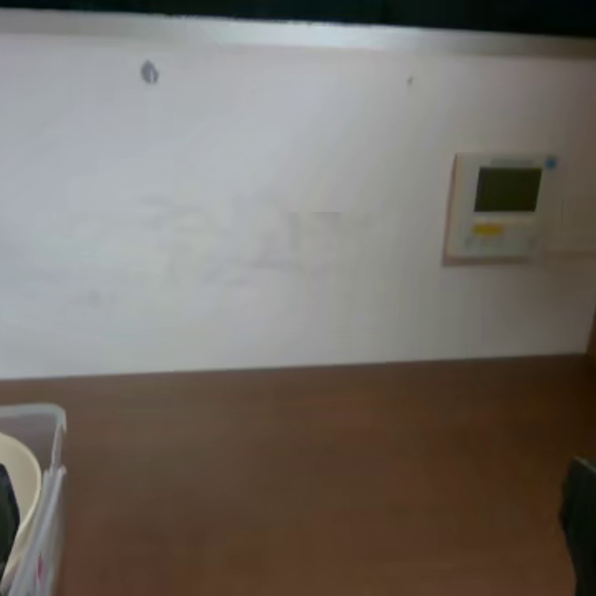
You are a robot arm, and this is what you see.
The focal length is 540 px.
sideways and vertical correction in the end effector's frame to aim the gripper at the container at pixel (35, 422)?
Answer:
Left: 0.161m / down: 0.154m
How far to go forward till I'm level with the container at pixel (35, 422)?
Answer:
Around 0.217m
